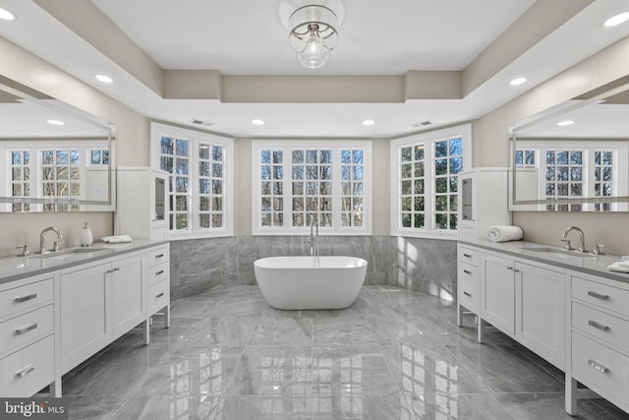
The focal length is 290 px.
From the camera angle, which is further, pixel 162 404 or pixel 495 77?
pixel 495 77

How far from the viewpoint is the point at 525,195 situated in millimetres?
2957

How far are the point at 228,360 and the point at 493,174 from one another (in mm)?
3242

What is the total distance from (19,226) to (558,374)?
4253mm

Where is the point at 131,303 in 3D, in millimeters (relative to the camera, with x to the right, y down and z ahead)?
(-1553, 791, 2461)

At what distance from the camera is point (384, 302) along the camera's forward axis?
3.91 m

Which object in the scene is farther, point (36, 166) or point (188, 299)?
point (188, 299)

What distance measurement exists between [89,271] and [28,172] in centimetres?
98

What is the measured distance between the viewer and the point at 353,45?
2.74 meters

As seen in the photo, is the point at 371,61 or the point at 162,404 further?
the point at 371,61

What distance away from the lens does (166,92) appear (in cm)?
319

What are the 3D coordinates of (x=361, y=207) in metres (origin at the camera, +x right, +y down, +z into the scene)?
(0.79, -0.05, 4.92)

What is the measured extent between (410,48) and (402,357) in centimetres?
282

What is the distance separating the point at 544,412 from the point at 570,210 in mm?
1608

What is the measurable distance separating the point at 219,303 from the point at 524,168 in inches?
154

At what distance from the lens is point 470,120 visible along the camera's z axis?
3.95 meters

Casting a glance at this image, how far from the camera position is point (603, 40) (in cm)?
213

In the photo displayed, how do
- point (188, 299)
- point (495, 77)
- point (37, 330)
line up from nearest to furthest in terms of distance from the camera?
point (37, 330), point (495, 77), point (188, 299)

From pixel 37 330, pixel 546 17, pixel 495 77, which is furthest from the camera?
pixel 495 77

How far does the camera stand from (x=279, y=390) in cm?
200

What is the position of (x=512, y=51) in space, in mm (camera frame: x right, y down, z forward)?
(1655, -1322, 2428)

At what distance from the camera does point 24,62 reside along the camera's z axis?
7.26 ft

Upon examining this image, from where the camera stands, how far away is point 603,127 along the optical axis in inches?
88.4
